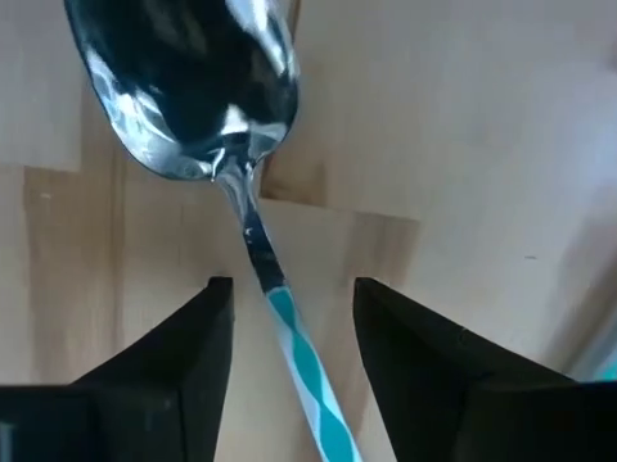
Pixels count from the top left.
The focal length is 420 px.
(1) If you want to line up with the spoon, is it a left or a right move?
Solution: My answer: left.
